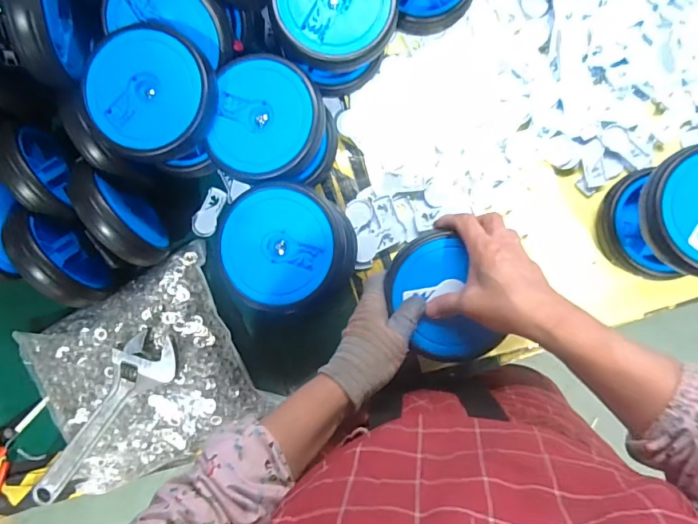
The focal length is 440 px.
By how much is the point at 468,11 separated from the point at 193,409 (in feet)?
1.987

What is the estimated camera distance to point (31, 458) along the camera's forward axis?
57.9cm

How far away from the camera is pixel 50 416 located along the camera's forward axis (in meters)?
0.573

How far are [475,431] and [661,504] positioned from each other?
0.117 m

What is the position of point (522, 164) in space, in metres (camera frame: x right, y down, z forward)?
(0.217, -0.122, 0.554)

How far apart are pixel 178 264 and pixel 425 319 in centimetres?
31.4

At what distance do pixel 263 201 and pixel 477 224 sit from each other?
0.209m

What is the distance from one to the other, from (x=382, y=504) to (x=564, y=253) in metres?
0.418

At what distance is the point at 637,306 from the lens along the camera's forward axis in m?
0.538

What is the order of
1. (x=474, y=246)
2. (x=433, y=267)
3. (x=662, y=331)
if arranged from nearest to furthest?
1. (x=474, y=246)
2. (x=433, y=267)
3. (x=662, y=331)

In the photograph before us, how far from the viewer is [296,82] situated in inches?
17.79

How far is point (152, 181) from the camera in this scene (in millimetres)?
531

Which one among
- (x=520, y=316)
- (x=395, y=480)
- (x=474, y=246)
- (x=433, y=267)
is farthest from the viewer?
(x=433, y=267)

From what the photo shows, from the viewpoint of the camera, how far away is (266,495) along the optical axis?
1.144 ft

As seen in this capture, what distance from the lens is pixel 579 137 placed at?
1.783 ft

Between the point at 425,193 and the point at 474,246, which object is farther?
the point at 425,193

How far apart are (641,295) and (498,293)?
28.7 centimetres

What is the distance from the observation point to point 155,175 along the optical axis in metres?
0.527

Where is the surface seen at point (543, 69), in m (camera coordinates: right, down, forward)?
(0.242, -0.239, 0.551)

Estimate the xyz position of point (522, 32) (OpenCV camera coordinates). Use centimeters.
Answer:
(22.1, -29.1, 56.2)

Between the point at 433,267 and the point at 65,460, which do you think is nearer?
the point at 433,267

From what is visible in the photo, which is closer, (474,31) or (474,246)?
(474,246)

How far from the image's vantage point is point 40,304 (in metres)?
0.588
